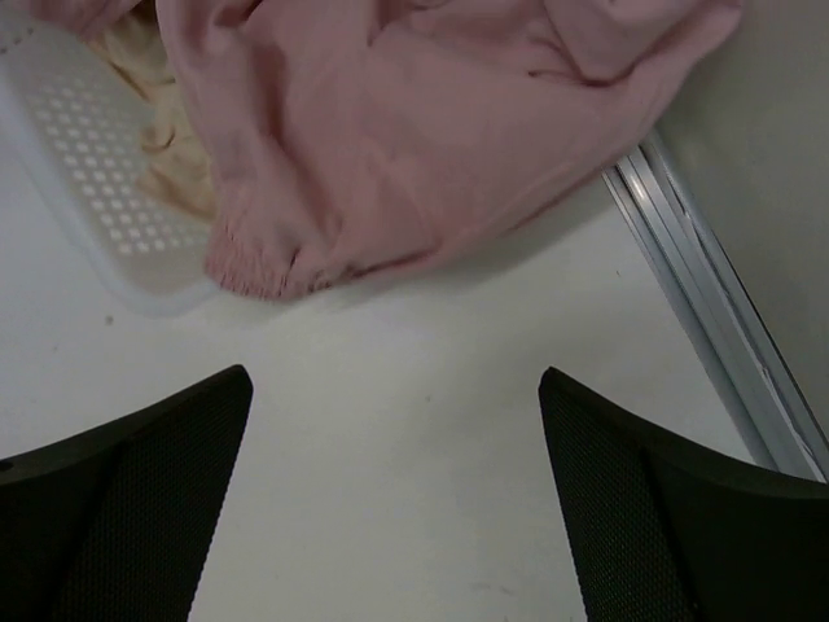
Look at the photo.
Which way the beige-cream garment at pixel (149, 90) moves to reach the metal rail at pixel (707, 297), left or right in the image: right.
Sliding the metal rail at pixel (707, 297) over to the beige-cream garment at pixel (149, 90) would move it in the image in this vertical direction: up.
